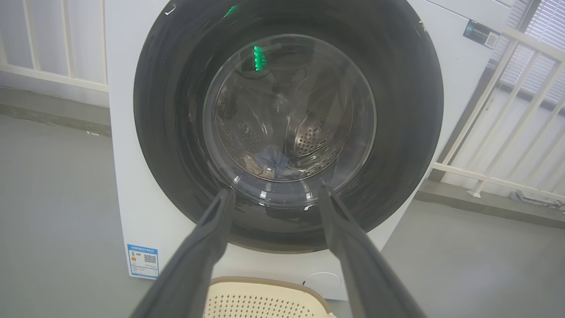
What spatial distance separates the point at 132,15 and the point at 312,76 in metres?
0.270

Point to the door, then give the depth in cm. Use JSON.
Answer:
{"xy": [177, 132], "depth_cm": 34.5}

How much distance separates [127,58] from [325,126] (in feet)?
1.072

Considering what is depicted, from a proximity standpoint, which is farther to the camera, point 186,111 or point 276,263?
point 276,263

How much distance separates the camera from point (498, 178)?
1.503 meters

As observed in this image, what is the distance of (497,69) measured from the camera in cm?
119.8

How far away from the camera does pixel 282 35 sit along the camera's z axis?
0.302 metres

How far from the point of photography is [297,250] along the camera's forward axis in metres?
0.440

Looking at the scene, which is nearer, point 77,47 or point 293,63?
point 293,63

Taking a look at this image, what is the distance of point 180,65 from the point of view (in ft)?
0.974

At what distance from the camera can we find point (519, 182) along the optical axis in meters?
1.520

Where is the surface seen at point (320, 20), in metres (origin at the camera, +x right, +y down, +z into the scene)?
(0.049, -0.200, 0.281)

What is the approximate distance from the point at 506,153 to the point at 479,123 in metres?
0.333

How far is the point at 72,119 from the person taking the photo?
1.017 metres

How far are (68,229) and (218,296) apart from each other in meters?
0.519

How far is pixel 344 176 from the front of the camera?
411mm

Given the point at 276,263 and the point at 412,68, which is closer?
the point at 412,68

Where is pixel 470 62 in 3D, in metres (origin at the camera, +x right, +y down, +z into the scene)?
(0.303, -0.175, 0.335)
